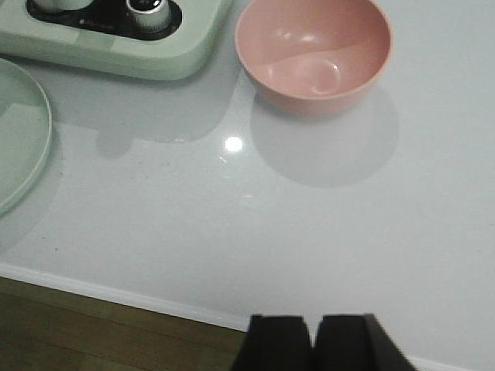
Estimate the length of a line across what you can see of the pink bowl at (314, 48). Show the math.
Actual size ≈ 12.7 cm
Edge pixels: (238, 53), (389, 53)
Apparent size = 389 − 238 = 151 px
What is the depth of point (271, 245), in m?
0.401
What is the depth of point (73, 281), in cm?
38.3
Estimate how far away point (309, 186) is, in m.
0.424
